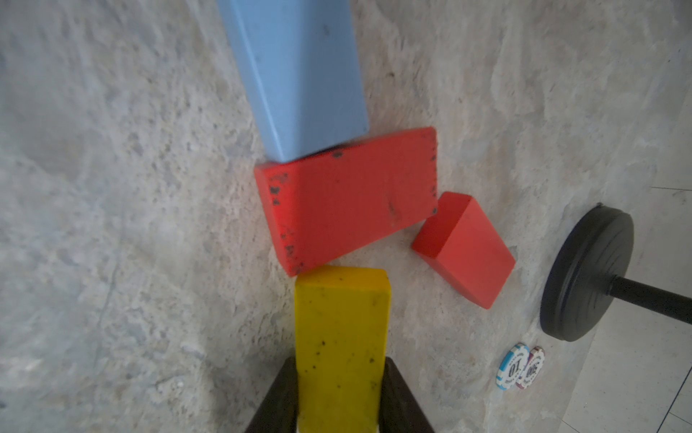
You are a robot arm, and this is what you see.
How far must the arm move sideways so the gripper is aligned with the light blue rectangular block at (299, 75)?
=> 10 mm left
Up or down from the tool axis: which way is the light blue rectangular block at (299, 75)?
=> up
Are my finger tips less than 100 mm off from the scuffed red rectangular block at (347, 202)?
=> yes
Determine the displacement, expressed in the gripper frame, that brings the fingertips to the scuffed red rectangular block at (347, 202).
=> 3 mm right, 62 mm up, 5 mm forward
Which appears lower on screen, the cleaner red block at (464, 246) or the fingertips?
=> the fingertips
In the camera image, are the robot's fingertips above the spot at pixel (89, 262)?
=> no
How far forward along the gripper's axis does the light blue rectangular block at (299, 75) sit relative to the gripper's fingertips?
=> ~5 mm
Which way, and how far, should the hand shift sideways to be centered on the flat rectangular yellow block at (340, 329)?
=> 1 mm right
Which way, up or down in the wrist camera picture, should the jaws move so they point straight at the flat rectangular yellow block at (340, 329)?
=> up
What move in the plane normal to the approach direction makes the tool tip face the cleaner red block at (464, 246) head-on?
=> 55 mm right, 34 mm up
